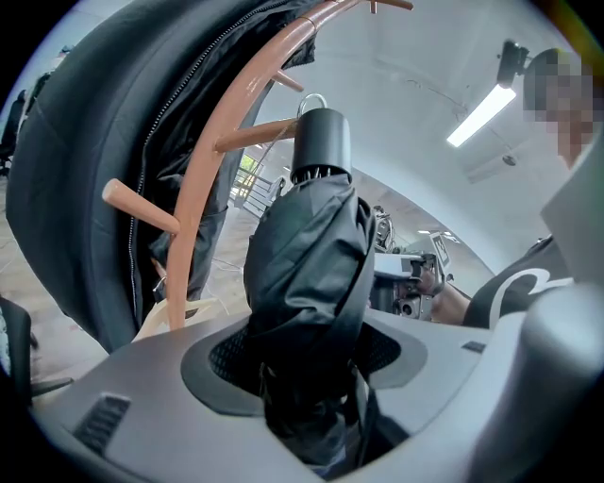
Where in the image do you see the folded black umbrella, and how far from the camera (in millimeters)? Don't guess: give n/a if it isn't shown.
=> (x=310, y=274), 72mm
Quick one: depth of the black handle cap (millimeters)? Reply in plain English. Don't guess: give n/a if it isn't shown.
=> It's about 96mm away.
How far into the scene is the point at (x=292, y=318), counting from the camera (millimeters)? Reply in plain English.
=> Maybe 68mm.
